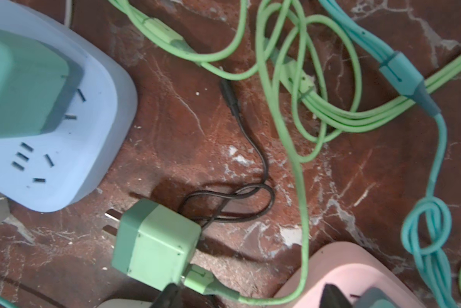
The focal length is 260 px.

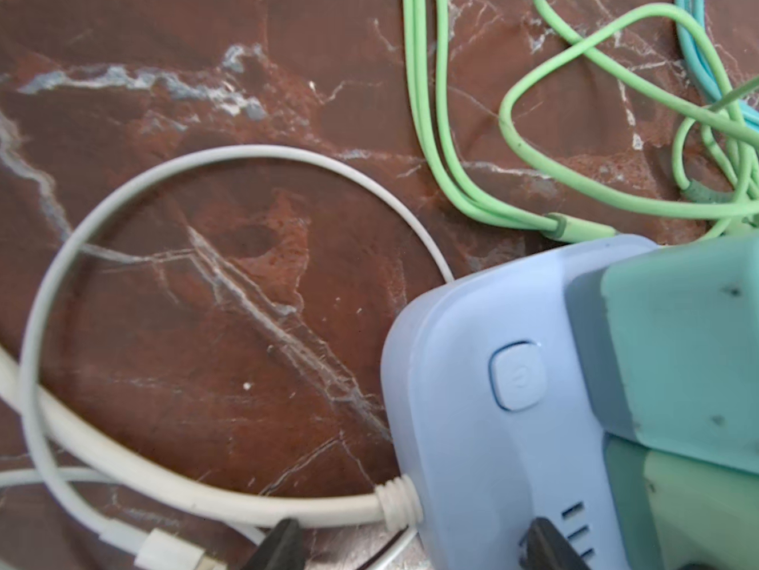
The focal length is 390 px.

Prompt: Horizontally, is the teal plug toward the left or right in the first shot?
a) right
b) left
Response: b) left

